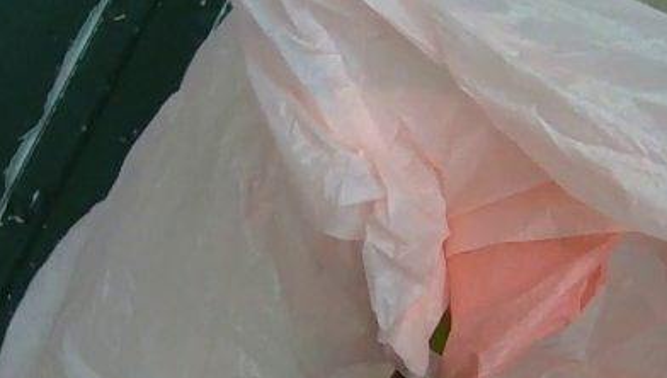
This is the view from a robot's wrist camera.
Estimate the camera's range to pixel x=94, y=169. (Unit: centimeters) 39.7 cm.
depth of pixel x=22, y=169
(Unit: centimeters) 39.1 cm.
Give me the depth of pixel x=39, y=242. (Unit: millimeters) 389 mm.
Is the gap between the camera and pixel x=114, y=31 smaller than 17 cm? No.
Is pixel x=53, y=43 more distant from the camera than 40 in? No.
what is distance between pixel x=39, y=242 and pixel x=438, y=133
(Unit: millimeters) 298 mm.
